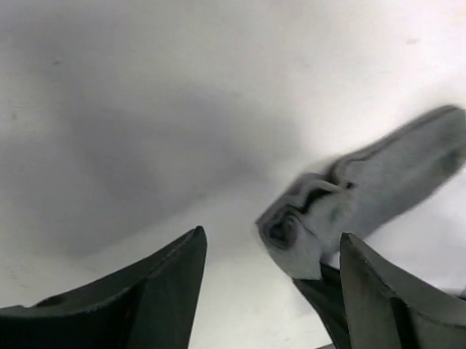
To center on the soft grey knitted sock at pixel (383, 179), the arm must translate right.
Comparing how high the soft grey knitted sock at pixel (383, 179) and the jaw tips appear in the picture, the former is higher.
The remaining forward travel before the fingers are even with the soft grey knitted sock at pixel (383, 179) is 9 centimeters.
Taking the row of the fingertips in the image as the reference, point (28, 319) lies below it.
